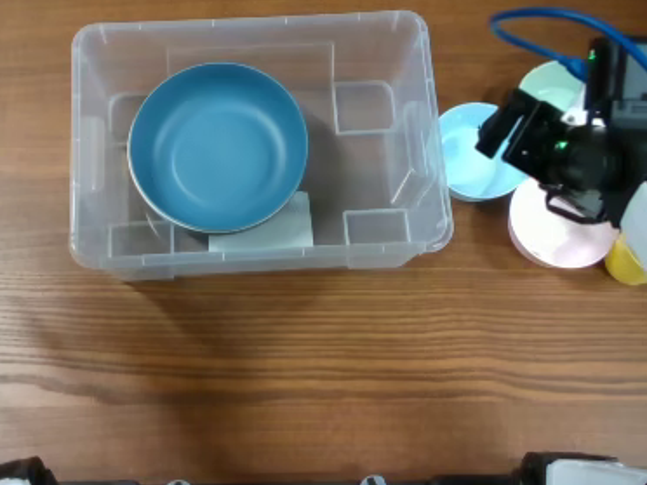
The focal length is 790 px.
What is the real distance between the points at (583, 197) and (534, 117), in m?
0.090
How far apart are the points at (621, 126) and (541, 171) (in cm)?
12.5
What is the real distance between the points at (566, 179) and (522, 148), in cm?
5.7
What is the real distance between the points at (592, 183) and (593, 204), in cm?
17.5
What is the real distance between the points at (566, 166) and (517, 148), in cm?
5.9
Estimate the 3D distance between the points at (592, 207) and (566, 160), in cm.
8.2
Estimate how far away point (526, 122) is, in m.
0.727
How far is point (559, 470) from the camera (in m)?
0.666
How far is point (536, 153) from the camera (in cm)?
73.0
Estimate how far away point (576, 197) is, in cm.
73.9
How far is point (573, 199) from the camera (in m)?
0.739
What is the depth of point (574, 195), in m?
0.739
